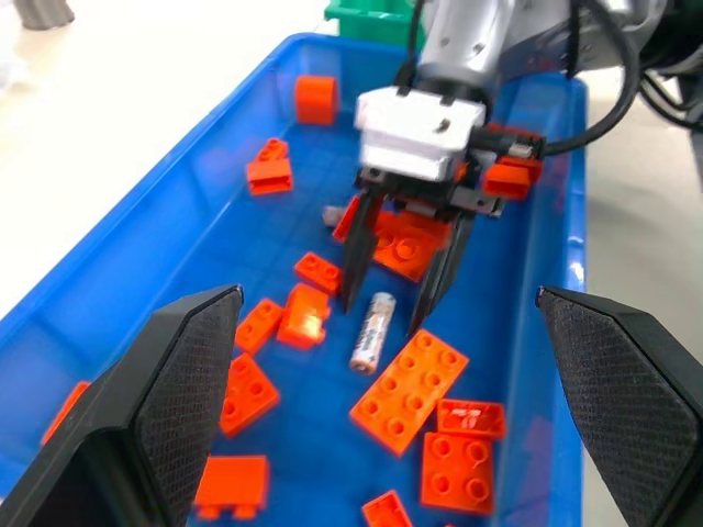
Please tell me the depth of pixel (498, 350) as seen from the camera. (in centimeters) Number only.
22.2

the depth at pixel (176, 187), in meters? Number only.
0.242

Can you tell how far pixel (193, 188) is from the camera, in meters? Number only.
0.256

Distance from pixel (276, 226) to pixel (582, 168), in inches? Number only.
7.2

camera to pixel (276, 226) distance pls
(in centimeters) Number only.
28.1

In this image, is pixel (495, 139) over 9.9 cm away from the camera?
yes

